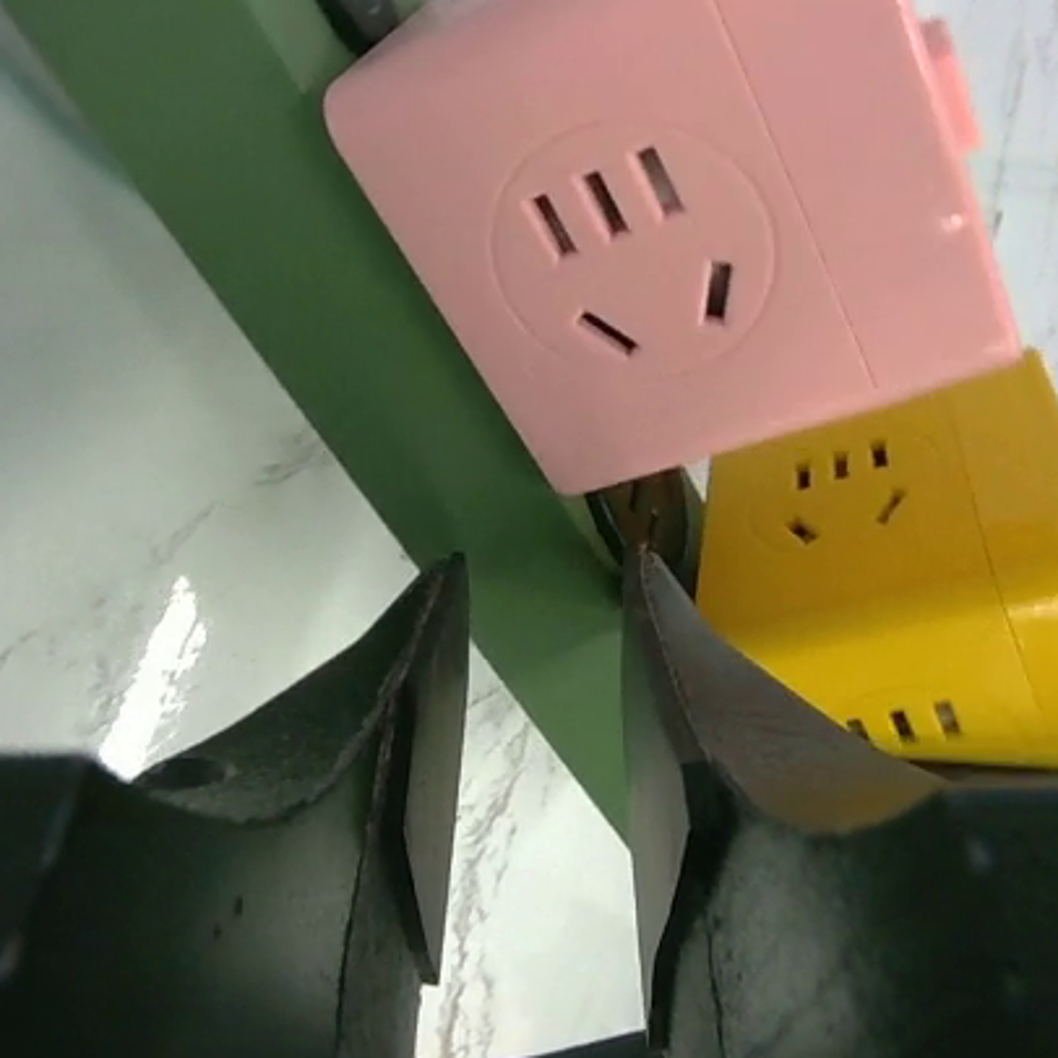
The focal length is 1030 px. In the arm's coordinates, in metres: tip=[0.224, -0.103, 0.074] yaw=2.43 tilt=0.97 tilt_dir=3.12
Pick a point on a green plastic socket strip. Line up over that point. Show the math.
Green plastic socket strip: pixel (196, 61)
Going straight down, the gripper lands at: (537, 581)
Gap right in the picture: about -0.034 m
Gap up in the picture: about 0.071 m
Picture right, in the arm's axes = (cos(yaw), sin(yaw)) = (cos(2.43), sin(2.43)) = (-0.757, 0.653)
Picture up, in the arm's axes = (-sin(yaw), cos(yaw)) = (-0.653, -0.757)
Move = gap right * picture right + gap up * picture up = -0.034 * (-0.757, 0.653) + 0.071 * (-0.653, -0.757) = (-0.021, -0.076) m
Target = tip + move = (0.224, -0.103) + (-0.021, -0.076) = (0.203, -0.179) m
Distance to move = sqrt((-0.021)^2 + (-0.076)^2) = 0.079 m
Lined up before the move (within 0.02 m)? 0.079 >= 0.02, so no
